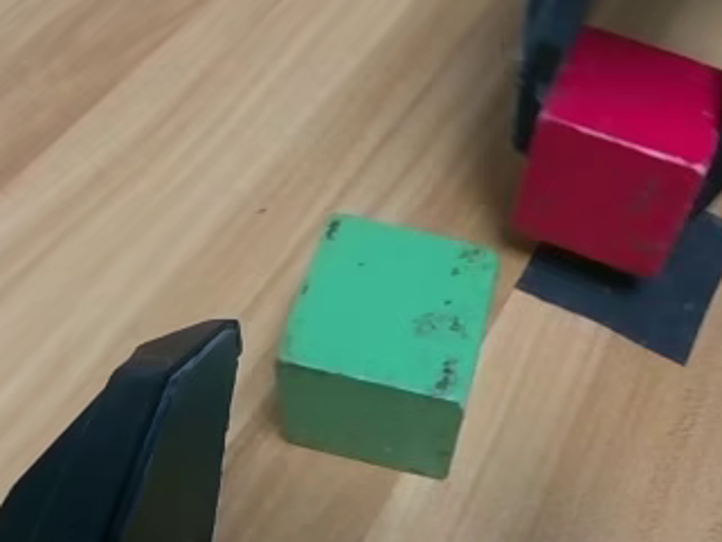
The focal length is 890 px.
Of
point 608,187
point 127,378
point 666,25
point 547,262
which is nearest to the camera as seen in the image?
point 127,378

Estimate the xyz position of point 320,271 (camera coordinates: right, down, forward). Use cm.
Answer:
(-0.8, 0.0, 18.9)

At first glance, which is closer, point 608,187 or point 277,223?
point 608,187

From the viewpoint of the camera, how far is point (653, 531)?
7.64 inches

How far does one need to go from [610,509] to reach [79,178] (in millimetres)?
168

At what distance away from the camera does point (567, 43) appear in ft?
0.702

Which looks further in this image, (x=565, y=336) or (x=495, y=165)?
(x=495, y=165)

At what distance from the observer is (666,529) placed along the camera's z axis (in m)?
0.194

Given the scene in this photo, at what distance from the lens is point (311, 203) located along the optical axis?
0.252 metres

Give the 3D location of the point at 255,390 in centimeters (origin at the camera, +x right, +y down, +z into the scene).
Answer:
(-2.5, 2.9, 21.7)

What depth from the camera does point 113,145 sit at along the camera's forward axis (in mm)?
265

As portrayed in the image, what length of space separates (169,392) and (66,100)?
0.203m

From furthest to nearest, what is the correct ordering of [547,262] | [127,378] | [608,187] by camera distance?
1. [547,262]
2. [608,187]
3. [127,378]

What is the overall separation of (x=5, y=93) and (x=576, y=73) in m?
0.170

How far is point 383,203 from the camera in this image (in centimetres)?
25.2

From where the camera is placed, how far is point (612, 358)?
0.222 metres

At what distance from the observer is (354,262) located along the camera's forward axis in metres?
0.190

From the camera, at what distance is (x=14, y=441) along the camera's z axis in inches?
8.19

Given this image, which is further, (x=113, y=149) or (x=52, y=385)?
(x=113, y=149)

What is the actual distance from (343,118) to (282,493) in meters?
0.121

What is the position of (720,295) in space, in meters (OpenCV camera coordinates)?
(0.097, 0.007, 0.234)

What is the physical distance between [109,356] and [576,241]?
0.120m
